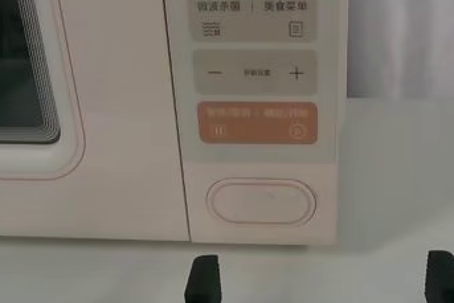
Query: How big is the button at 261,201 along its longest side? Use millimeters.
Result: about 58 mm
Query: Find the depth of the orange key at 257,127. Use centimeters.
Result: about 25.8 cm
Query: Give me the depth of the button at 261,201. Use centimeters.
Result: about 27.6 cm
